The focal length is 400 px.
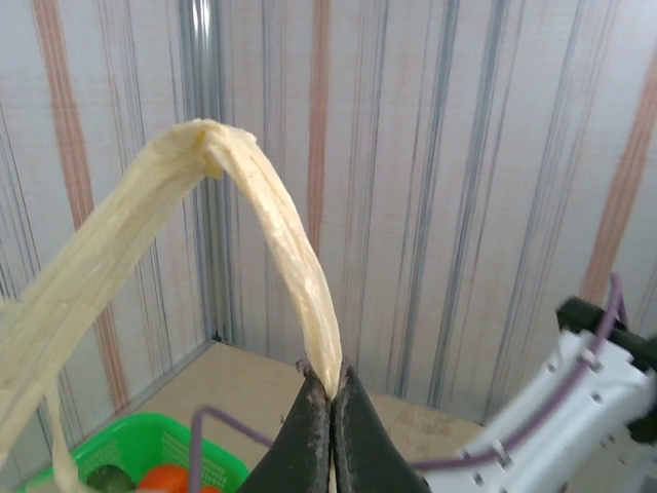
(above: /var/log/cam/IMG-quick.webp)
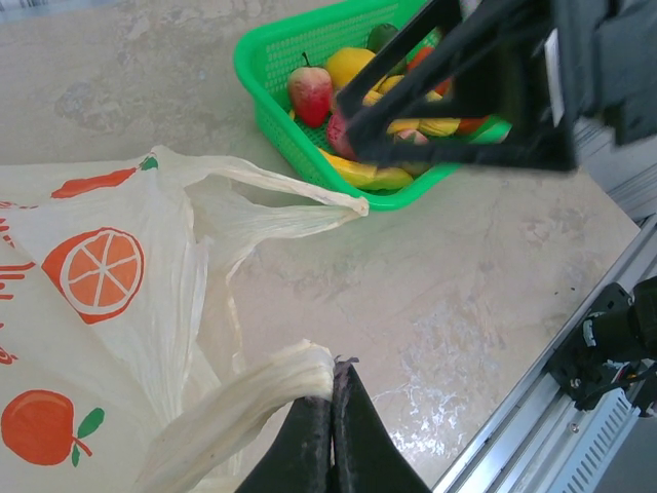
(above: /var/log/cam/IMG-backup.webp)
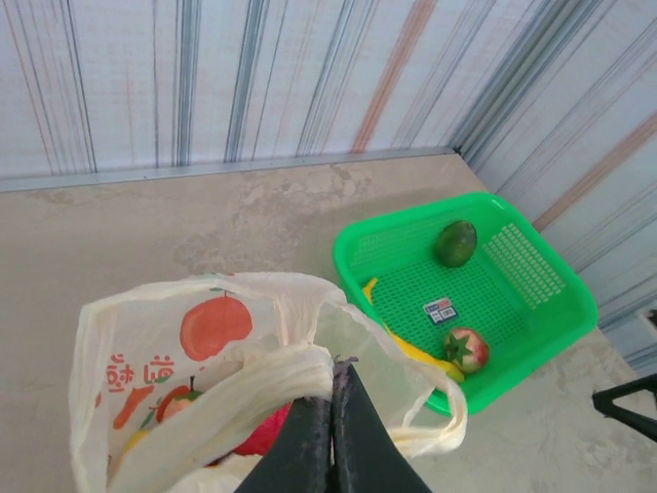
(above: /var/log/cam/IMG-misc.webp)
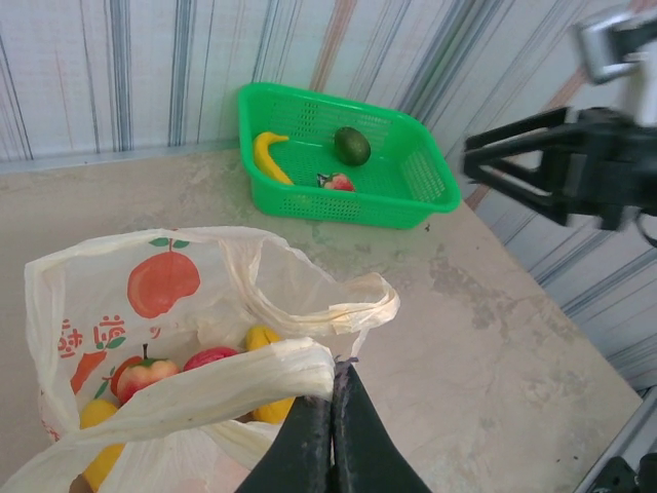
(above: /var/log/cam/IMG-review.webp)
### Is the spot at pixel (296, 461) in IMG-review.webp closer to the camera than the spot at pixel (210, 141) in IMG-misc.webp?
Yep.

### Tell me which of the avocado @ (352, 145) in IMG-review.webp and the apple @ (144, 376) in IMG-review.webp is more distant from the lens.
avocado

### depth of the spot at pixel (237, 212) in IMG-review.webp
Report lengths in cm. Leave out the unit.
62

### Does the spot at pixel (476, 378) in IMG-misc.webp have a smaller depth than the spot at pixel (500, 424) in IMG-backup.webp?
Nope.

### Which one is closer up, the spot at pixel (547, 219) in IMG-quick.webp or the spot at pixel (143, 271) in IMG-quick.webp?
spot at pixel (547, 219) in IMG-quick.webp

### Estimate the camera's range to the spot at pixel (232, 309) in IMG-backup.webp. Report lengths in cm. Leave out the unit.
40

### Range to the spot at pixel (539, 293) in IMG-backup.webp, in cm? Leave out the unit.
53

